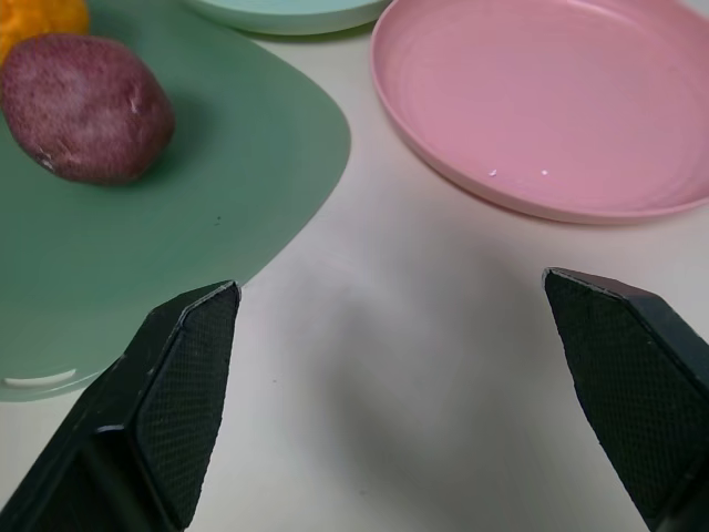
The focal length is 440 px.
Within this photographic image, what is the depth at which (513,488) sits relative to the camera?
0.469ft

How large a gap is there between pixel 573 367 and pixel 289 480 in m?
0.10

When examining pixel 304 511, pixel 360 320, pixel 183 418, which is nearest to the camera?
pixel 183 418

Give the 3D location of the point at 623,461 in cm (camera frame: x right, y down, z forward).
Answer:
(4.7, 3.3, 7.3)

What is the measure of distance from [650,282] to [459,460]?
115mm

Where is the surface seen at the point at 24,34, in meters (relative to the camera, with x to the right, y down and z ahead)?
(-0.142, -0.101, 0.190)

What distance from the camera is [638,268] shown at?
0.619ft

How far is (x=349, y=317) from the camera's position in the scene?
0.17 meters

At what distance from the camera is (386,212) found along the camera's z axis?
0.20 metres

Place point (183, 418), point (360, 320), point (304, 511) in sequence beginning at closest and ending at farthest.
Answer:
point (183, 418) → point (304, 511) → point (360, 320)

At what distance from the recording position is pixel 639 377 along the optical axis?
69 mm

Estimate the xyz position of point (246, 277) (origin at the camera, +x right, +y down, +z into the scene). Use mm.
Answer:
(-42, 5, 179)

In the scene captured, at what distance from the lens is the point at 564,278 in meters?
0.09

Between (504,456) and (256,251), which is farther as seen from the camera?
(256,251)

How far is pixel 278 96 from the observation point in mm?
231

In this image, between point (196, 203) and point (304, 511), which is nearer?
point (304, 511)

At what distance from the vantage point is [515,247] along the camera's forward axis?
193mm

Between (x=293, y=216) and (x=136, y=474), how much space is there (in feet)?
0.48

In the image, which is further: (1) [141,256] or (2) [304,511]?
(1) [141,256]

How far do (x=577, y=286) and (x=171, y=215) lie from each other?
16.4cm

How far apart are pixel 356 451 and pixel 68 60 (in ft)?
0.57

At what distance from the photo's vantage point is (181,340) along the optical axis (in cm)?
6.8
